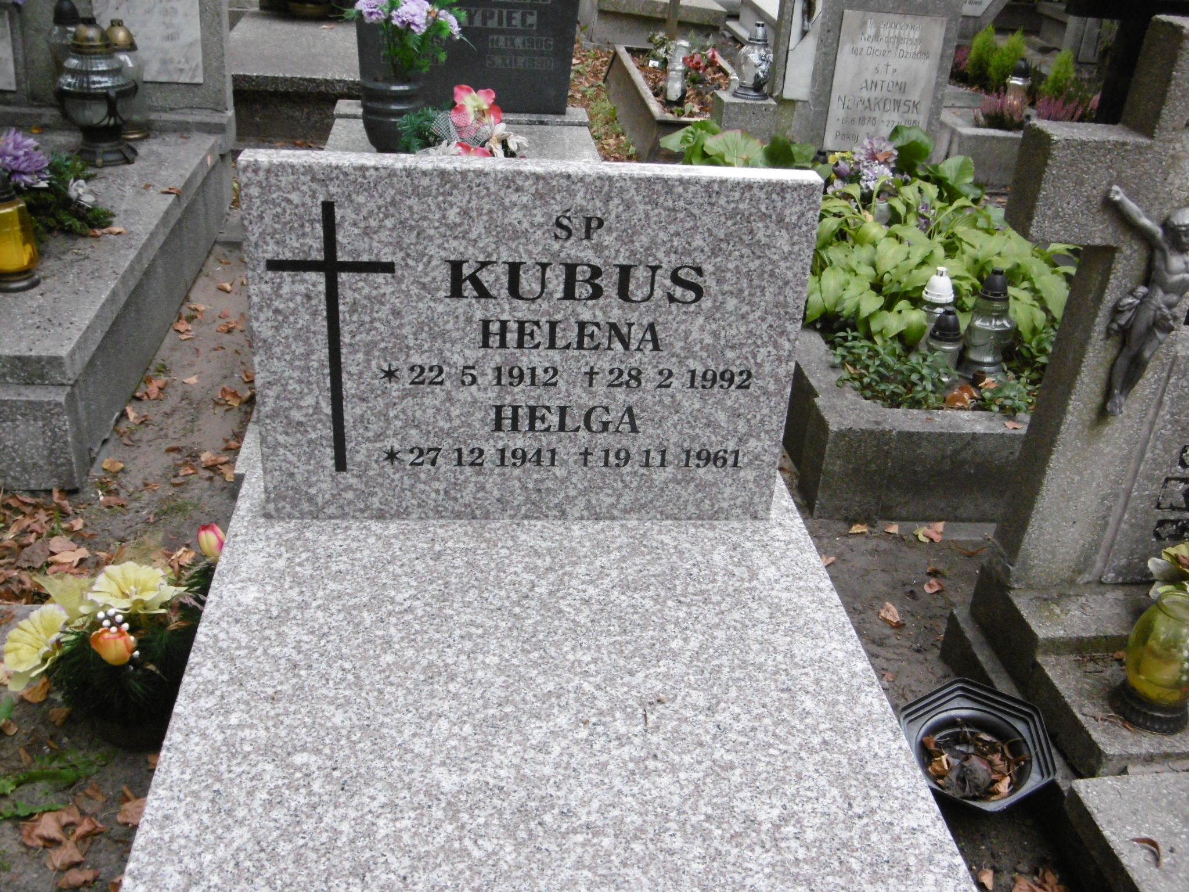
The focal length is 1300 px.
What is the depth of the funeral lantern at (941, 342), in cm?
285.4
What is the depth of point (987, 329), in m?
2.880
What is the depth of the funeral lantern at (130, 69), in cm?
376.9
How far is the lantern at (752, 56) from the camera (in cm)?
434.3
